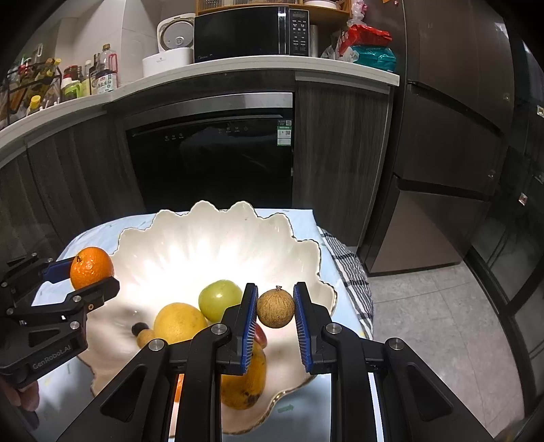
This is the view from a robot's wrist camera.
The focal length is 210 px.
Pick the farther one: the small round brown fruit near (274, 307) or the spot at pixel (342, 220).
The spot at pixel (342, 220)
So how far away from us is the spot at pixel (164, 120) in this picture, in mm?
542 millimetres
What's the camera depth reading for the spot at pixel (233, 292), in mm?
194 millimetres
